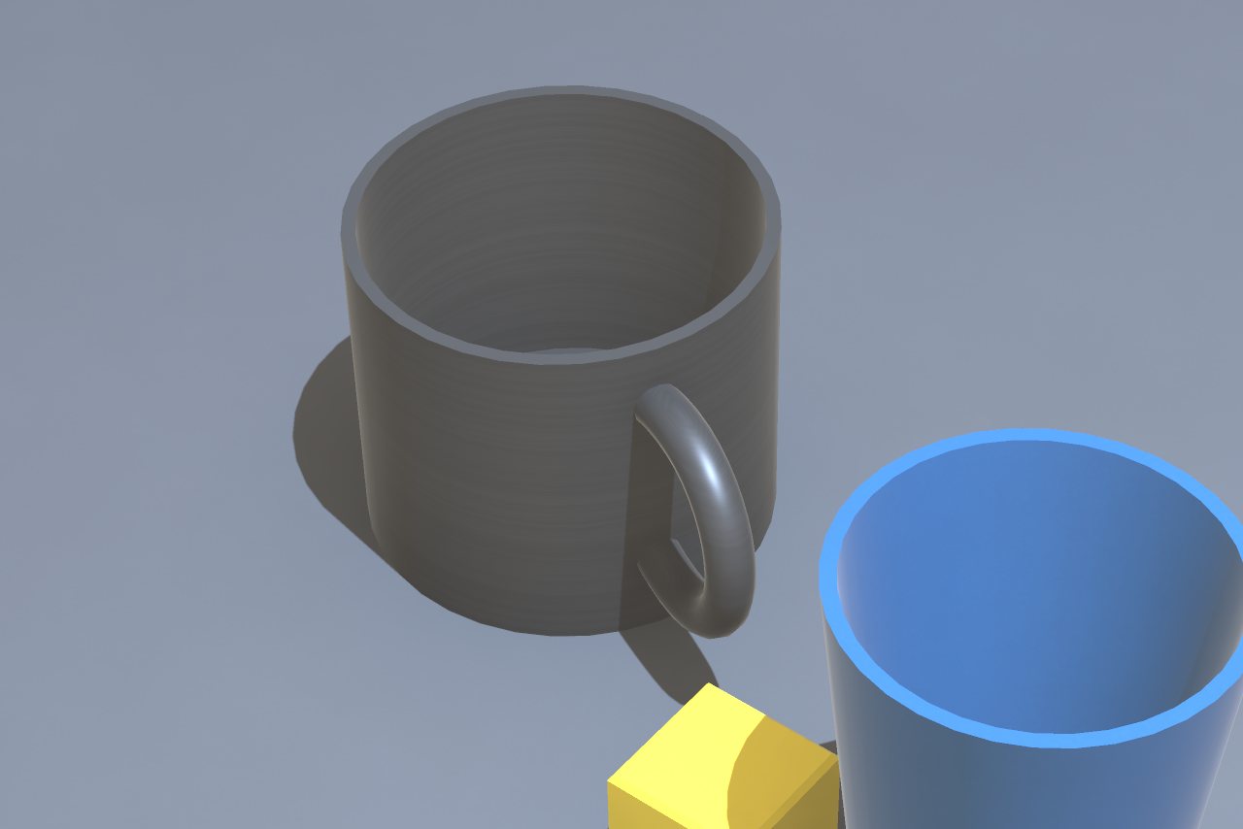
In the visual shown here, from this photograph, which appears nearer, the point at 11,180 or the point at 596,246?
the point at 596,246

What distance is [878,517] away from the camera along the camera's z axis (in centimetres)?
54.4

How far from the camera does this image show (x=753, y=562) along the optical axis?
613mm

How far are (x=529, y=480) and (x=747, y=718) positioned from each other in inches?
2.68

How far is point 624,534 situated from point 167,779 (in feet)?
0.340

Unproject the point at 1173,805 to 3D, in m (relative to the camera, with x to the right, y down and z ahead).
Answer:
(0.090, 0.064, 0.521)

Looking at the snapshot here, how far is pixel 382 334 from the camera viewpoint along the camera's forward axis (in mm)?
631

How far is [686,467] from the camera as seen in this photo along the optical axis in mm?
609

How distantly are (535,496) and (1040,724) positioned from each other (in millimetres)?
114

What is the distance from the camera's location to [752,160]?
0.659m

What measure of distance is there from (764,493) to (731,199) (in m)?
0.062

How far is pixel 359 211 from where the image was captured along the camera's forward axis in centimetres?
65.2

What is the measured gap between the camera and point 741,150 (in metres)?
0.661

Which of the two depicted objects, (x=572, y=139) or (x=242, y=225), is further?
(x=242, y=225)

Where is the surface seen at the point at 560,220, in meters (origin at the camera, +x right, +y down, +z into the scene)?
(-0.013, -0.042, 0.700)

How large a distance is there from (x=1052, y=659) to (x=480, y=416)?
12.4 cm

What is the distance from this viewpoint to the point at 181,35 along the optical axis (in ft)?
2.702

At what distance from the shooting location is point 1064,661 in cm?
57.7

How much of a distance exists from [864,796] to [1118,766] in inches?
2.00

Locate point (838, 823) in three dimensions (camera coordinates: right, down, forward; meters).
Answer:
(0.043, 0.080, 0.627)

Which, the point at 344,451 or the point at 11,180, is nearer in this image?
the point at 344,451
